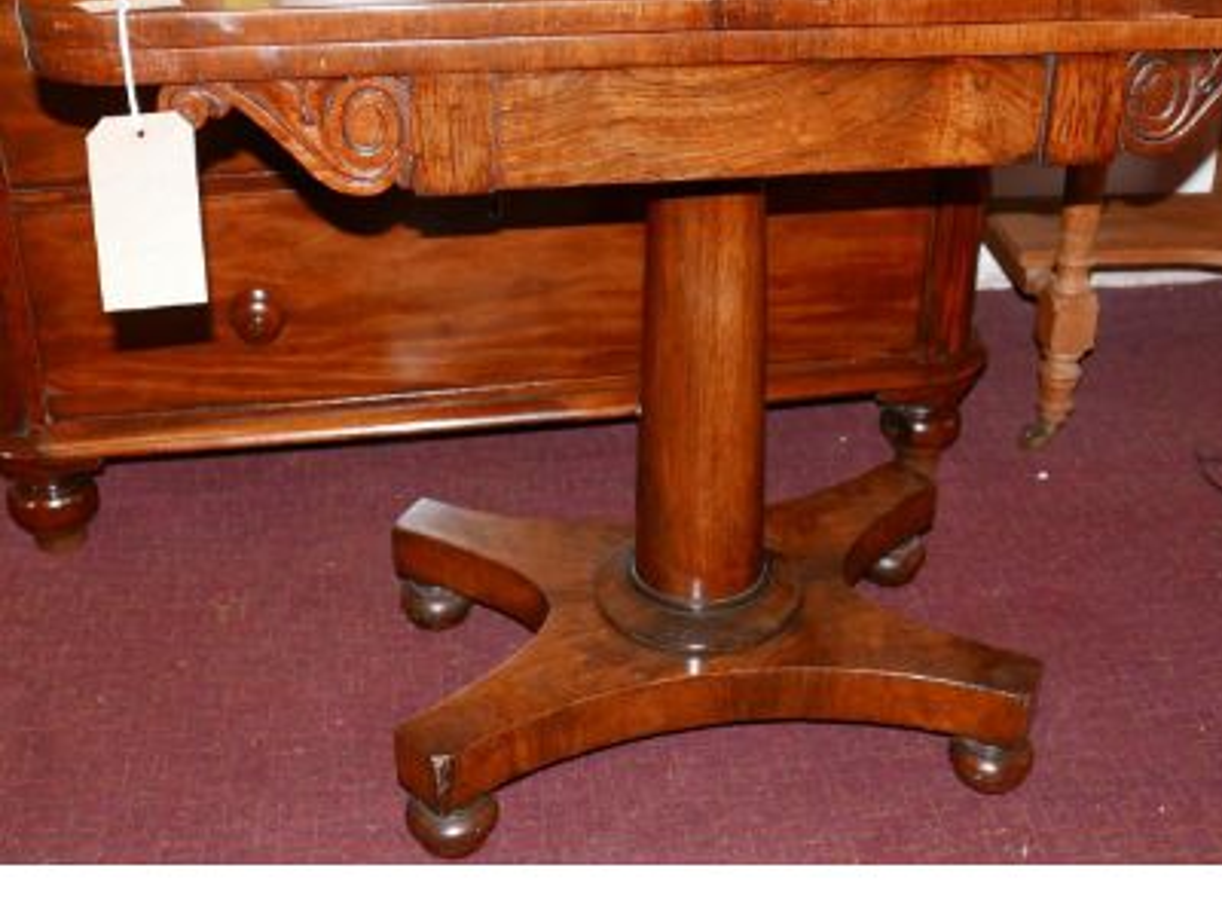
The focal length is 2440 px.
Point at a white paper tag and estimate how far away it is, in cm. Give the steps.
Location: (148, 212)
Opposite edges: (139, 117), (157, 307)
Size in pixels = sqrt((157 - 139)**2 + (307 - 117)**2) = 191 px
Physical size ~ 12.6 cm
Distance = focal length * physical size / size in pixels = 2440 * 12.6 / 191 = 161.0 cm
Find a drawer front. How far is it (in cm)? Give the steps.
Location: (447, 294)
Opposite edges: (38, 325), (924, 264)
Size in pixels = sqrt((924 - 38)**2 + (325 - 264)**2) = 888 px
Physical size ~ 82.8 cm
Distance = focal length * physical size / size in pixels = 2440 * 82.8 / 888 = 227.5 cm
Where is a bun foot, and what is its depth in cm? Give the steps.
Location: (453, 826)
Opposite edges: (410, 829), (496, 820)
Size in pixels = sqrt((496 - 410)**2 + (829 - 820)**2) = 86 px
Physical size ~ 6.8 cm
Distance = focal length * physical size / size in pixels = 2440 * 6.8 / 86 = 192.9 cm
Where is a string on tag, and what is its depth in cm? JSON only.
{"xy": [123, 53], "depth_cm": 154.1}
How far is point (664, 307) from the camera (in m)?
1.934
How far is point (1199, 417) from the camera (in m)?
2.700
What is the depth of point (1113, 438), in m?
2.639
